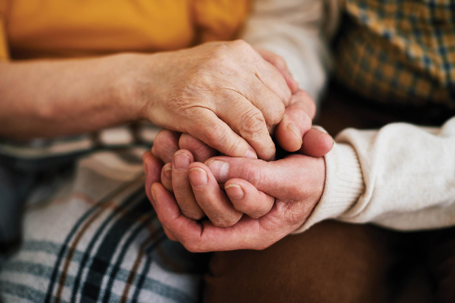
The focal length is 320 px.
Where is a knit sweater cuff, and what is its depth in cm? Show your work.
Pixel: (337, 186)
Endpoints: (300, 232), (353, 148)
Size in the image = sqrt((353 - 300)^2 + (232 - 148)^2) = 99 px
Physical size: about 7.8 cm
Distance = focal length * physical size / size in the image = 320 * 7.8 / 99 = 25.2 cm
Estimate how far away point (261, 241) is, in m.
0.248
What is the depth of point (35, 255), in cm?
29.6
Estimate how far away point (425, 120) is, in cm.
35.3
